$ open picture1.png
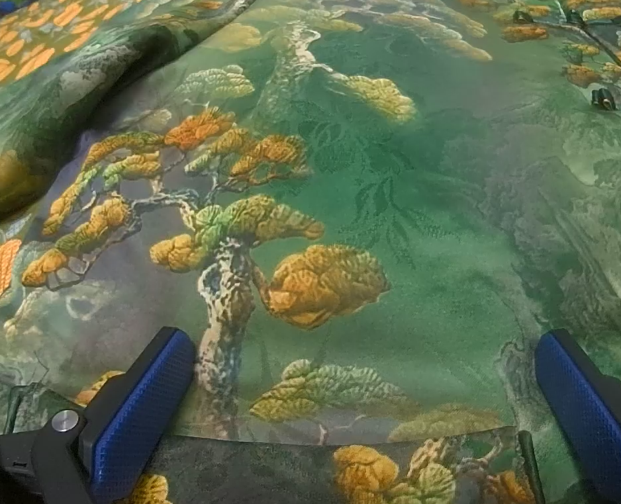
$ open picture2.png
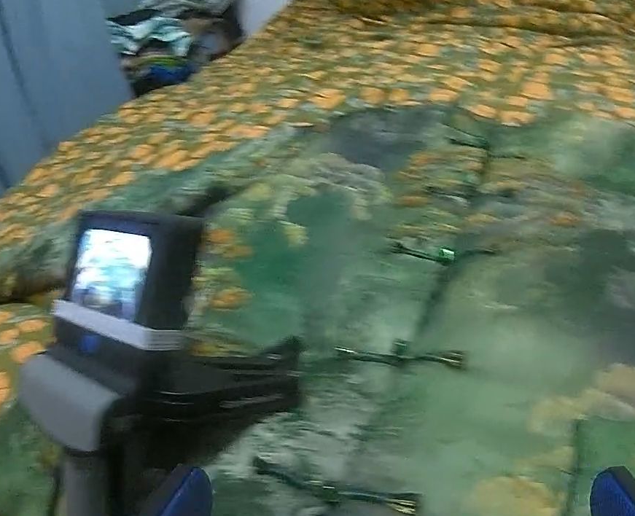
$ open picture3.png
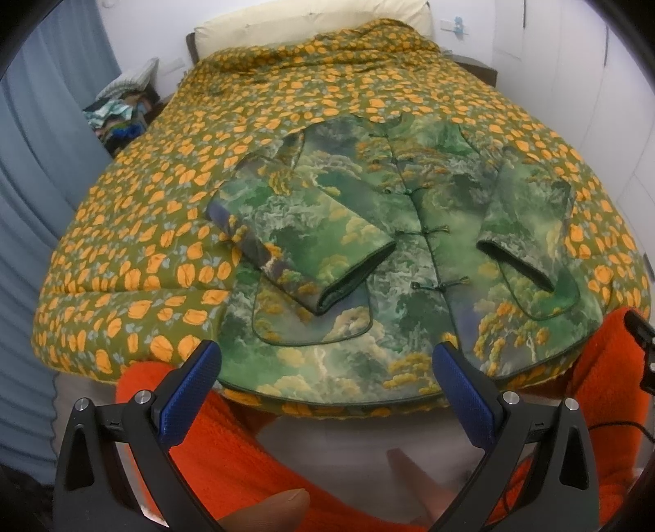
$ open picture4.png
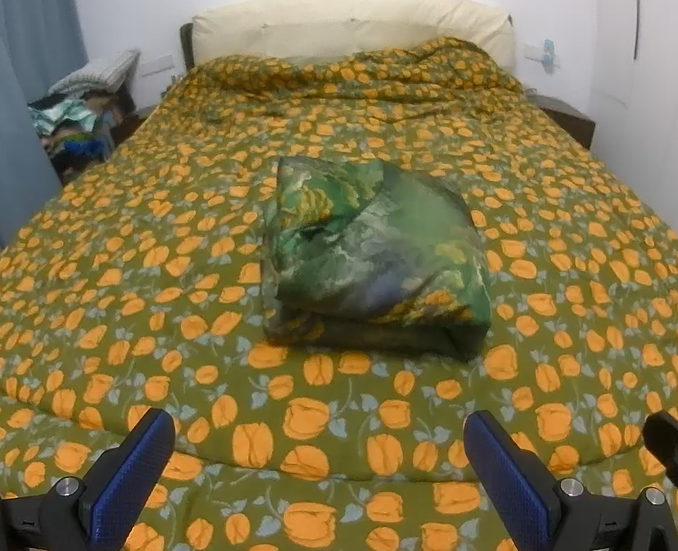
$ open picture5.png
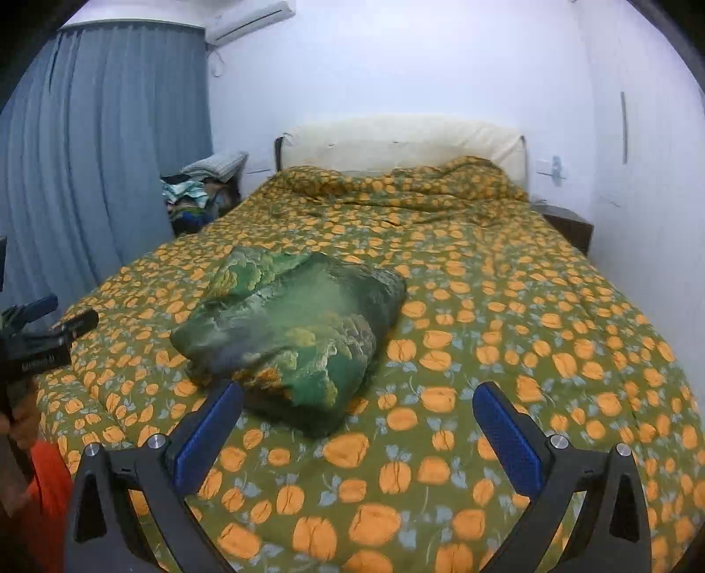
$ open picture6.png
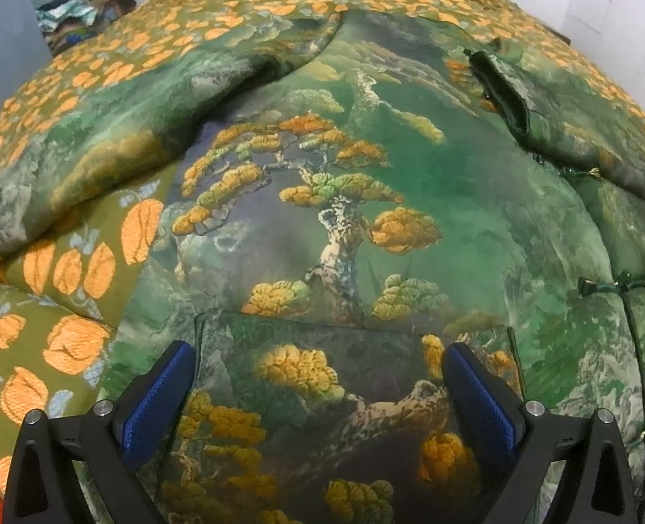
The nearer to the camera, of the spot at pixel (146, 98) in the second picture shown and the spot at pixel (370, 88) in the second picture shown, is the spot at pixel (370, 88) in the second picture shown.
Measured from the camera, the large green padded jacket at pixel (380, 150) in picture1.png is 13 cm away.
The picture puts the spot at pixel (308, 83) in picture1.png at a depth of 16 cm.
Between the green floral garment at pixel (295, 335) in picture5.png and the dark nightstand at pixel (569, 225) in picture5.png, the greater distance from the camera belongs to the dark nightstand.
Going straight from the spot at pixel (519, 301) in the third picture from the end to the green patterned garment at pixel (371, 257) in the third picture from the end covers 25 cm.
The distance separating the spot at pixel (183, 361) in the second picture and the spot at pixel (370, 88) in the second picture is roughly 67 cm.
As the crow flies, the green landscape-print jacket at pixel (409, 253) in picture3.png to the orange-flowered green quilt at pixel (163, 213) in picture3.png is 52 cm.
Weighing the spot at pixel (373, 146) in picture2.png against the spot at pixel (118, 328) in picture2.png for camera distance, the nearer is the spot at pixel (118, 328) in picture2.png.
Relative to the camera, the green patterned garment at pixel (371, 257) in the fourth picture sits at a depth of 39 cm.
